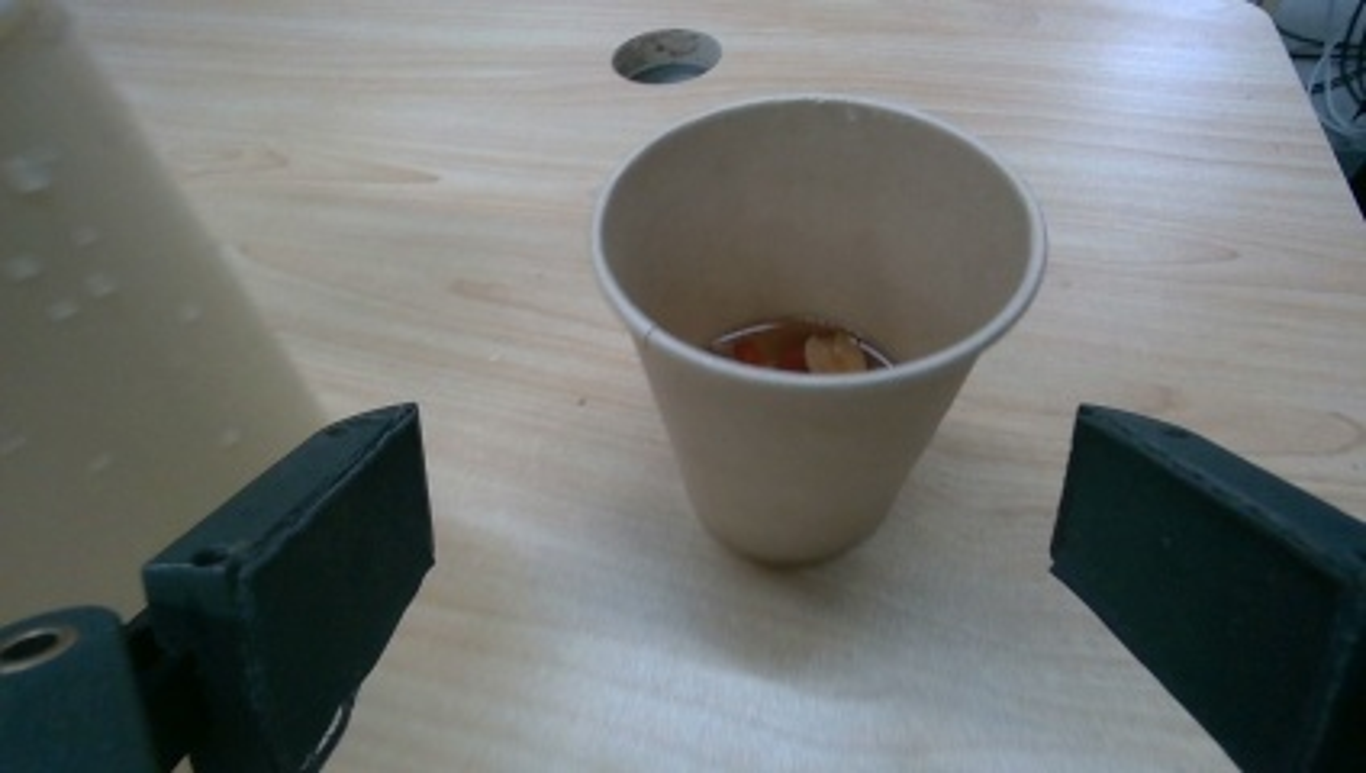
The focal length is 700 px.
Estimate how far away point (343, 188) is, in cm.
27.4
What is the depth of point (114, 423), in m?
0.10
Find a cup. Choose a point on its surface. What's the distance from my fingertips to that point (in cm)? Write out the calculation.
Where the fingertips would meet: at (736, 427), depth ~ 11.2 cm
Cup: at (823, 207), depth ~ 16.5 cm
Forward = object depth - fingertip depth = 16.5 - 11.2 = 5.3 cm
Right of the fingertips ~ 2.5 cm
Down from the fingertips ~ -4.9 cm
Distance = sqrt(forward**2 + right**2 + down**2) = sqrt(5.3**2 + 2.5**2 + (-4.9)**2) = 7.6 cm
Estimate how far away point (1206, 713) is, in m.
0.07
